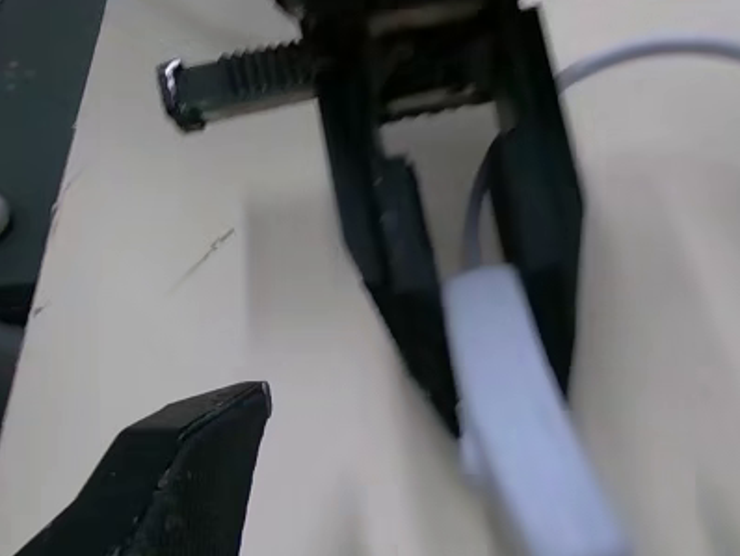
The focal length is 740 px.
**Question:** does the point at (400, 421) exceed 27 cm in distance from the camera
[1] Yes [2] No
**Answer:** 2

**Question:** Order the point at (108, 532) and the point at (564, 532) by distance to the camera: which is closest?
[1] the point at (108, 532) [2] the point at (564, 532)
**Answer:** 1

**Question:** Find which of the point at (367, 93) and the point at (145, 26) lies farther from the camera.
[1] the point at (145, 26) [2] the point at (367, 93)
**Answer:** 1

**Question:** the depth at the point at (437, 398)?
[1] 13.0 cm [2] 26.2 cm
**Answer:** 1

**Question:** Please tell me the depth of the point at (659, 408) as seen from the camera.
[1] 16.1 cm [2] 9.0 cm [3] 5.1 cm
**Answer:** 1

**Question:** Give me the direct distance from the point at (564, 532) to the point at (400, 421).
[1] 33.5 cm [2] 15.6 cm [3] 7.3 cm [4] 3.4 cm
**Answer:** 3

